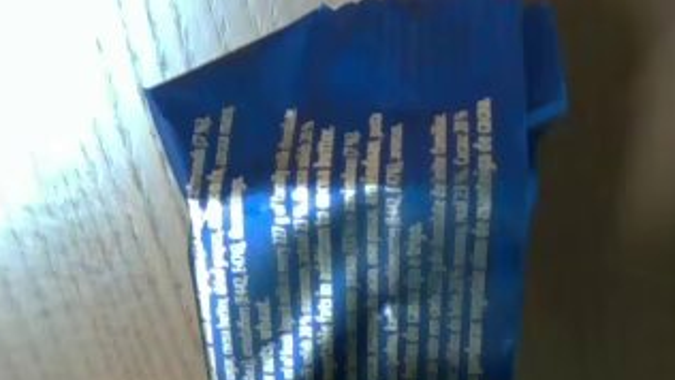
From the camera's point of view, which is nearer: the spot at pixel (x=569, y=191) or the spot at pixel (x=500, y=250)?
It looks like the spot at pixel (x=500, y=250) is nearer.
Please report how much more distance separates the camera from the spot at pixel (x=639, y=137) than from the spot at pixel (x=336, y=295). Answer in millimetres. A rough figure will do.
By about 41 mm.
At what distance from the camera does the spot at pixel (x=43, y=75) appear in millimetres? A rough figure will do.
The depth is 112 mm.
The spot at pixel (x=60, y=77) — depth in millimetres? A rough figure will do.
The camera is 112 mm from the spot at pixel (x=60, y=77).
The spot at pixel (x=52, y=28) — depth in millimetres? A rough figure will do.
Approximately 109 mm.
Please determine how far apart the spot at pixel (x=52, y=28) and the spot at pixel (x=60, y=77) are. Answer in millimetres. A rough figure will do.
7 mm or so.
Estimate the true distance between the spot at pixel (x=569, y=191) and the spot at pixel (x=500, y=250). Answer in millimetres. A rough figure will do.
Close to 53 mm.
